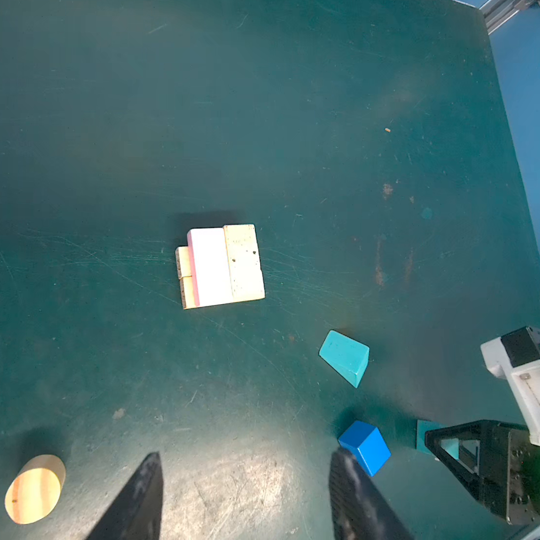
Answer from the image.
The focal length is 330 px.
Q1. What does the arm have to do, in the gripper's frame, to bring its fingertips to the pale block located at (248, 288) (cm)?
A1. right by 0.4, down by 5.2 and forward by 18.6

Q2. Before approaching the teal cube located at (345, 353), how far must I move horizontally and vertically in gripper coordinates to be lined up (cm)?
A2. right by 10.2 and down by 12.8

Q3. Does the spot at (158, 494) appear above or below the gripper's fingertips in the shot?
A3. below

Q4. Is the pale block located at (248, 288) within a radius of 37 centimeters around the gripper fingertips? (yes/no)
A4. yes

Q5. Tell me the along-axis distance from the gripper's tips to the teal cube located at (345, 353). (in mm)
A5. 196

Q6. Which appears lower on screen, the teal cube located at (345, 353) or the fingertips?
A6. the fingertips

